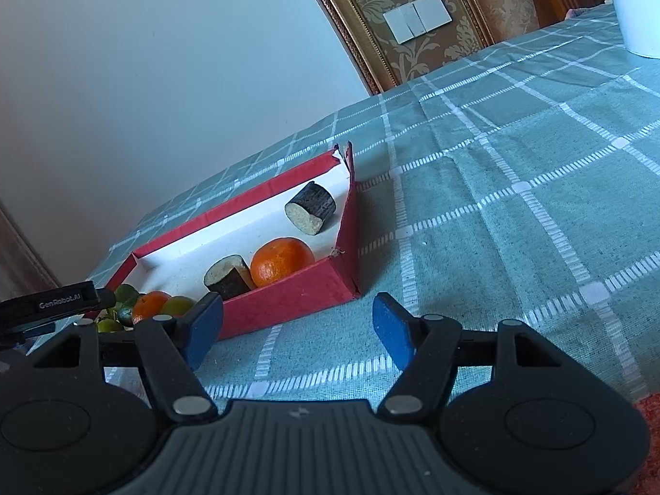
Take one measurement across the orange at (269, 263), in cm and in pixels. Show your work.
Actual size ~ 4.4 cm
Opposite edges: (250, 273), (307, 245)
Size in the image = sqrt((307 - 250)**2 + (273 - 245)**2) = 64 px
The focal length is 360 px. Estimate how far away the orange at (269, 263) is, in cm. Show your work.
Distance from the camera = focal length * actual size / size in the image = 360 * 4.4 / 64 = 24.8 cm
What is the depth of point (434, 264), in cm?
19.9
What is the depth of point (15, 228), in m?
1.005
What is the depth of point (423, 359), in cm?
7.2
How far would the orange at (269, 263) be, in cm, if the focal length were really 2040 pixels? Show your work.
Distance from the camera = focal length * actual size / size in the image = 2040 * 4.4 / 64 = 140.2 cm
